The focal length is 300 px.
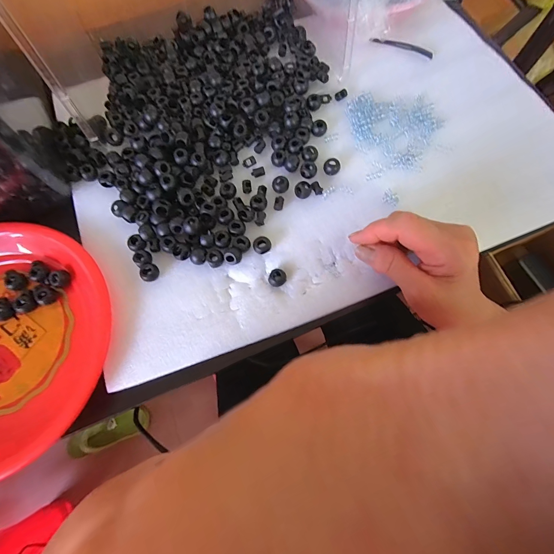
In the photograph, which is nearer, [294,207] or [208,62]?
[294,207]

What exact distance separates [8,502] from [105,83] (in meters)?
1.171

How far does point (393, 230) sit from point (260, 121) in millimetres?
198

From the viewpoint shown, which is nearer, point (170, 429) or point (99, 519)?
point (99, 519)

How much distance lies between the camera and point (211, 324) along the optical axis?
0.283m

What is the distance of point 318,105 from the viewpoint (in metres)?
0.346

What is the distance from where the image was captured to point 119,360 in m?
0.272

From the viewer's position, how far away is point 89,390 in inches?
10.24

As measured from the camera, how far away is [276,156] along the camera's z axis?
32.3cm

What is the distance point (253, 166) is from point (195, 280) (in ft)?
0.456

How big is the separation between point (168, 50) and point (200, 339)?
35.8 cm

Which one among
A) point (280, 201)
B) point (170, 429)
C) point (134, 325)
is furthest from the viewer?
point (170, 429)

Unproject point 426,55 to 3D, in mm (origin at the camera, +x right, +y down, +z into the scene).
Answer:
(184, -272, 369)

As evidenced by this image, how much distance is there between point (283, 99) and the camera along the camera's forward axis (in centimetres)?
33.8

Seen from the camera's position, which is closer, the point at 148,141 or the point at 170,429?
the point at 148,141

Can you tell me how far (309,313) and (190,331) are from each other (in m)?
0.113

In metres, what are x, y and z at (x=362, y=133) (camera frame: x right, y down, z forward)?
(0.095, -0.161, 0.336)

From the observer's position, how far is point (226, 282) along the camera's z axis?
0.981 feet

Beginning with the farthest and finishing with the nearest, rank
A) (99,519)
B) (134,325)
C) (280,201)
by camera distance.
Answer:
(280,201) → (134,325) → (99,519)

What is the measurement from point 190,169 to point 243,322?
166mm

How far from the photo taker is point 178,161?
313 mm

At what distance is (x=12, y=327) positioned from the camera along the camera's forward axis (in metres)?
0.290

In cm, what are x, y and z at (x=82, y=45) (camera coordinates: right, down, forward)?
(-22.7, -27.0, 35.0)
